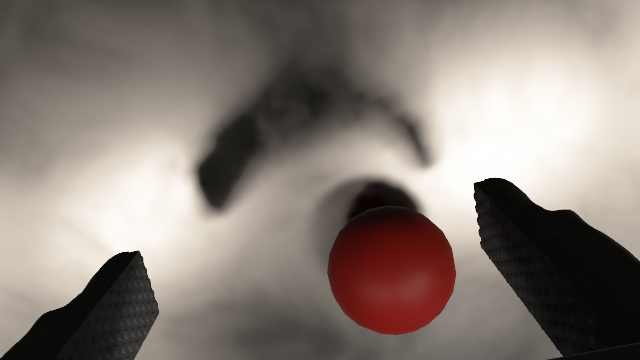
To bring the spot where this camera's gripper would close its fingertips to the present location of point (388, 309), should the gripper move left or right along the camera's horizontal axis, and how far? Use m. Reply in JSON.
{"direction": "right", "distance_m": 0.027}

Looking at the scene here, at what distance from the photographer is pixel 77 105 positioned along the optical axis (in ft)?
0.734

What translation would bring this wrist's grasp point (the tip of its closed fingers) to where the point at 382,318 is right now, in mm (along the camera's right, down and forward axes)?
(25, 26, 13)

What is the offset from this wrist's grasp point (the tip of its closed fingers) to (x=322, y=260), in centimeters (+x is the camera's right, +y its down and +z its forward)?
(0.4, 1.2, 5.8)

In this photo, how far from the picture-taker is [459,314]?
0.821ft

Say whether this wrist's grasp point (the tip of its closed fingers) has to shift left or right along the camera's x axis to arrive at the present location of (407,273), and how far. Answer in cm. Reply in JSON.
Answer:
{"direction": "right", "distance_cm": 3.3}

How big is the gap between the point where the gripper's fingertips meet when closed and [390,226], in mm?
33

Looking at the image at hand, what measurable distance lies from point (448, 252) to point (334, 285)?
44 millimetres

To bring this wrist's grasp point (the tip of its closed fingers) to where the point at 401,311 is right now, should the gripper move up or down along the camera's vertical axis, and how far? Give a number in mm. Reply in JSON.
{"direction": "down", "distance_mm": 23}

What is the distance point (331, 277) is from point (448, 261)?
0.143 feet

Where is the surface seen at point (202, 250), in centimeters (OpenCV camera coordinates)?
(-5.1, 3.1, 24.1)

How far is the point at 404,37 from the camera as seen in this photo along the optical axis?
0.713ft

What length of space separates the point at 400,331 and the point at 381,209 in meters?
0.046

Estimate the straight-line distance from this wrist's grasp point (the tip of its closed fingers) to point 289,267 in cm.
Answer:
6.2

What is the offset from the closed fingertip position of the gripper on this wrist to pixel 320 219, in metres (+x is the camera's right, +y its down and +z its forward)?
(0.003, -0.006, 0.053)

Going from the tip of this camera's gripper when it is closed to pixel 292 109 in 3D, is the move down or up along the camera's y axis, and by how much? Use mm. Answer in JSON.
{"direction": "up", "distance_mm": 52}

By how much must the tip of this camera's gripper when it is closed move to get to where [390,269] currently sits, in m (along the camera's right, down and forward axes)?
(0.027, 0.008, 0.008)

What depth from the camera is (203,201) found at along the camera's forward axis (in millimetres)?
235

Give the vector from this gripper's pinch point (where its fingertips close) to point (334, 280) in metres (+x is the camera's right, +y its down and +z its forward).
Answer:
(0.008, 0.015, 0.023)

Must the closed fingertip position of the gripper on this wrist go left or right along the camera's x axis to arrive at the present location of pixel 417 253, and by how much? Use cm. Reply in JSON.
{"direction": "right", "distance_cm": 3.7}
